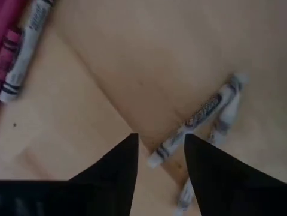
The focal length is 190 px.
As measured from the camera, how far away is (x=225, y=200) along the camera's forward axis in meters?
0.064

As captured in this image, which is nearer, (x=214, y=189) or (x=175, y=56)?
(x=214, y=189)

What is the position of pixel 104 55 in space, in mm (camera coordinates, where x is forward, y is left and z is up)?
(122, 25, 33)

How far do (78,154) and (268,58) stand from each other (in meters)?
0.139

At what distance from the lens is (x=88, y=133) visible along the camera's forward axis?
13.3cm

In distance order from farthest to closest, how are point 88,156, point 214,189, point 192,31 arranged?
point 88,156, point 192,31, point 214,189

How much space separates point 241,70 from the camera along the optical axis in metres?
0.118

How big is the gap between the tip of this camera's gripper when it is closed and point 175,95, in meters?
0.033

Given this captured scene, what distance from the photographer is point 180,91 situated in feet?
0.405

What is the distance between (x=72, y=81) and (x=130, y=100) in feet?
0.130

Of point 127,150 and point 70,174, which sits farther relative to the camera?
point 70,174

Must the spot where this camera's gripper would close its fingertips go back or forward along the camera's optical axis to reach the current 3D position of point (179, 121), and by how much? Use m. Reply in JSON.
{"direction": "forward", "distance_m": 0.018}

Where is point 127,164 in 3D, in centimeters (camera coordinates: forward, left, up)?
(7.0, 0.6, -2.0)

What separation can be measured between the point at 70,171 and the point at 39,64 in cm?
7.7

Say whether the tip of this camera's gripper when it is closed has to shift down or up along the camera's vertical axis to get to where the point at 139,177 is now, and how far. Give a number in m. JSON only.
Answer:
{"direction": "down", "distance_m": 0.029}

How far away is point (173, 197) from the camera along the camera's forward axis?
13.9 centimetres

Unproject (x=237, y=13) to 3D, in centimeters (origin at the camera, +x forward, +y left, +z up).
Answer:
(11.2, -5.5, 5.5)

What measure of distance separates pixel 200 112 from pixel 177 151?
0.031 meters

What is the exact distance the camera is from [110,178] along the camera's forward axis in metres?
0.059

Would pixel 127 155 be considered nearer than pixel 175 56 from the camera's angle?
Yes

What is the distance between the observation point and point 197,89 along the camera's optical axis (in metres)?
0.122

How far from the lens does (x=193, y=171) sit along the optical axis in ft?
0.299

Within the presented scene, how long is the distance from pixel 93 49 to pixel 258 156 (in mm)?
129

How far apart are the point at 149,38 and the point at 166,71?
0.073 feet

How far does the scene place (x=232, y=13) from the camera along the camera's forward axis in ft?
0.368

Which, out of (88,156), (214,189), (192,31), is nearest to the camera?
(214,189)

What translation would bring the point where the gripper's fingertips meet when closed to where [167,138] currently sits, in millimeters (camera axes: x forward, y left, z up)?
(21, -5, 0)
